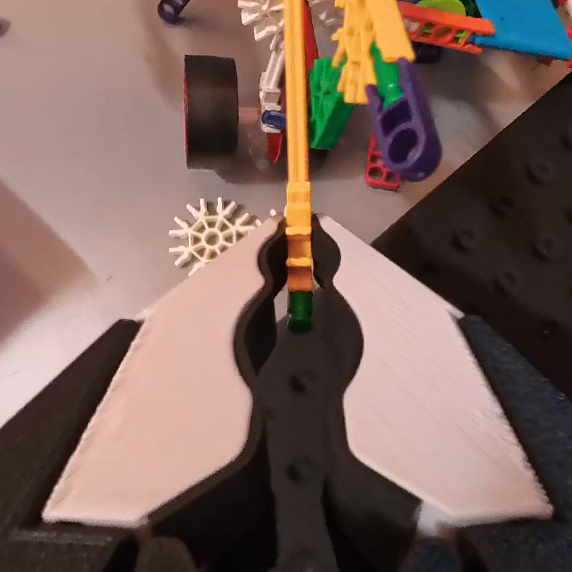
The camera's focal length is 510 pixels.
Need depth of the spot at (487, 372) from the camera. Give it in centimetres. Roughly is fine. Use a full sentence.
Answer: The spot at (487, 372) appears at a camera distance of 8 centimetres.
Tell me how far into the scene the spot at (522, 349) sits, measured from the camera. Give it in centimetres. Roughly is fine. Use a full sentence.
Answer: The spot at (522, 349) appears at a camera distance of 20 centimetres.
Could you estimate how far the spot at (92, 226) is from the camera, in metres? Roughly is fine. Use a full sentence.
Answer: From the viewpoint of this photo, the spot at (92, 226) is 0.23 metres away.
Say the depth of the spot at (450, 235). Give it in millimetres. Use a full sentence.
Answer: The spot at (450, 235) lies at roughly 206 millimetres from the camera.
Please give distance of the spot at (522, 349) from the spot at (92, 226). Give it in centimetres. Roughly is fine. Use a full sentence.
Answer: The estimated distance from the spot at (92, 226) to the spot at (522, 349) is 19 centimetres.
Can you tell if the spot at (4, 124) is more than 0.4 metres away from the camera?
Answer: No
